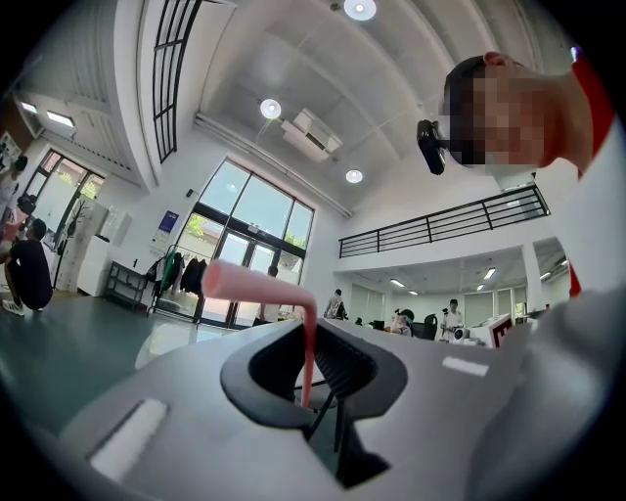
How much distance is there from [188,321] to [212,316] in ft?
1.899

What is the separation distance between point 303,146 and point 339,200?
2.603m

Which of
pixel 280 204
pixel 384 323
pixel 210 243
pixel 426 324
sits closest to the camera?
pixel 426 324

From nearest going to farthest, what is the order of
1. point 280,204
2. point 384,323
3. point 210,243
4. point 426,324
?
1. point 426,324
2. point 210,243
3. point 280,204
4. point 384,323

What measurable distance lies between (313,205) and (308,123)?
2.666m

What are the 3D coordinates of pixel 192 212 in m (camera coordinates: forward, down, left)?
(2.879, -0.870, 2.818)

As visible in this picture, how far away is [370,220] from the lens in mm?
4866

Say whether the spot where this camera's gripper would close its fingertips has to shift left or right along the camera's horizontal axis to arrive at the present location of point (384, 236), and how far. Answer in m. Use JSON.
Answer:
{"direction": "right", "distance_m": 2.258}

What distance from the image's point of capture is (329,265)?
5113 millimetres

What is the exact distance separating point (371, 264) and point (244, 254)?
3.649 metres

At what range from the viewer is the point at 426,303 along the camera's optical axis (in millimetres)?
5502

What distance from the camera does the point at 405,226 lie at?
3846 millimetres

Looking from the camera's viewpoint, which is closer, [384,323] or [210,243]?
[210,243]

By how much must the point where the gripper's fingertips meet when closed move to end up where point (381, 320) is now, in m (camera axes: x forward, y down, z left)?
(6.689, 3.632, -3.642)

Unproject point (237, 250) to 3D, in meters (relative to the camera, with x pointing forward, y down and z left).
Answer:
(3.560, 0.012, 1.910)

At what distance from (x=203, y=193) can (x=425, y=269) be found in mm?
6679

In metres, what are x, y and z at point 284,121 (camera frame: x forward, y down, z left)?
(3.076, -3.305, 0.706)

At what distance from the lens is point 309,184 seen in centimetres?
457.7

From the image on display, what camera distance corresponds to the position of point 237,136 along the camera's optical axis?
312.2 cm

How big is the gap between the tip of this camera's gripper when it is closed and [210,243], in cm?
384.1

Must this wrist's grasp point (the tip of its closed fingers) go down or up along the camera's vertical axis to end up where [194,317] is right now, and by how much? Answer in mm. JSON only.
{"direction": "down", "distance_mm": 1488}

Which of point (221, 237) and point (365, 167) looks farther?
point (365, 167)

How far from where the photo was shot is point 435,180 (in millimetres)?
3413

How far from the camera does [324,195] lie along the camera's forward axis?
16.164ft

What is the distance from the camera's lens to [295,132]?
3332mm

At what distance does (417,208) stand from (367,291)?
13.763 feet

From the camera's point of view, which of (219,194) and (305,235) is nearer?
(219,194)
